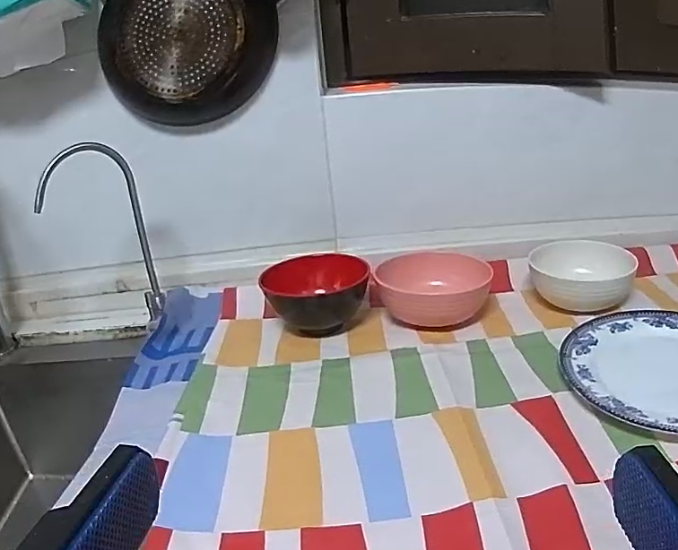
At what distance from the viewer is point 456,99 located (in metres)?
0.63

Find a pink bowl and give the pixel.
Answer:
(433, 287)

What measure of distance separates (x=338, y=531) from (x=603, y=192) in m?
0.56

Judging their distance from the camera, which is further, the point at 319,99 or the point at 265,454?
the point at 319,99

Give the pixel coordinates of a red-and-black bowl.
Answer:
[314, 292]

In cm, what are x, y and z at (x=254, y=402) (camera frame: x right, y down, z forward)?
(-7.6, 11.2, 47.3)

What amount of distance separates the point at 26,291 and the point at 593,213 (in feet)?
2.66

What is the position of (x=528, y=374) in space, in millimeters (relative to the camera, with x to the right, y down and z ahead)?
(167, 88, 461)

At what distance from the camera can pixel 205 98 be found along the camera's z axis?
0.60 m

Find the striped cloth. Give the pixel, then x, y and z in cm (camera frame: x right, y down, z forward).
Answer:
[357, 473], at (1.2, 14.2, 37.6)

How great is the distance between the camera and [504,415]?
0.41 m

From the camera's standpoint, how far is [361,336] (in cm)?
57.0

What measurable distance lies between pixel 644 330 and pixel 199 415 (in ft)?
1.42

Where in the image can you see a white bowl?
(583, 274)

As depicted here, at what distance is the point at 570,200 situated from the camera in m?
0.68

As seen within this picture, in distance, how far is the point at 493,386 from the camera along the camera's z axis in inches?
17.91

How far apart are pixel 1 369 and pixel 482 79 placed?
73.2 cm

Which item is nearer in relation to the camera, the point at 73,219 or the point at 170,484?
the point at 170,484

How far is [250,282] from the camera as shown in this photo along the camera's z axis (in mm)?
704

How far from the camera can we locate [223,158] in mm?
663

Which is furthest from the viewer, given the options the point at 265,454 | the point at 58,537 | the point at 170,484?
the point at 265,454

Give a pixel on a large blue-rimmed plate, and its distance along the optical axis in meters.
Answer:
(668,370), 0.427 meters
